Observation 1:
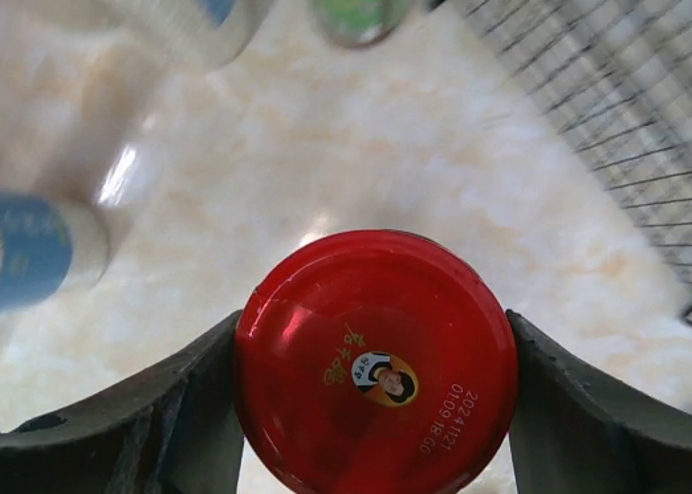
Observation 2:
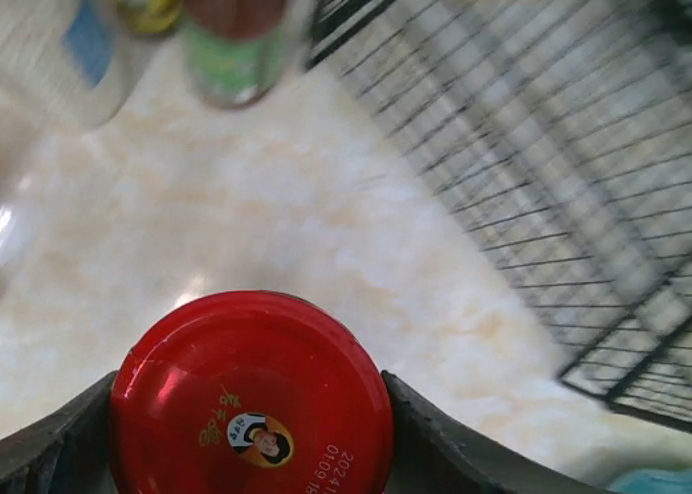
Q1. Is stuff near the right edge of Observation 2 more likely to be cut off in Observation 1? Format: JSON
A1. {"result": "yes"}

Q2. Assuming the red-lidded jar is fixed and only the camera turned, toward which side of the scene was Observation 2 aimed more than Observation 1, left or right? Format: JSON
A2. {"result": "right"}

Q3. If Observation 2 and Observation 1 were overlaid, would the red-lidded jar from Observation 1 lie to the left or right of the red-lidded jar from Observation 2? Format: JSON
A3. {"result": "right"}

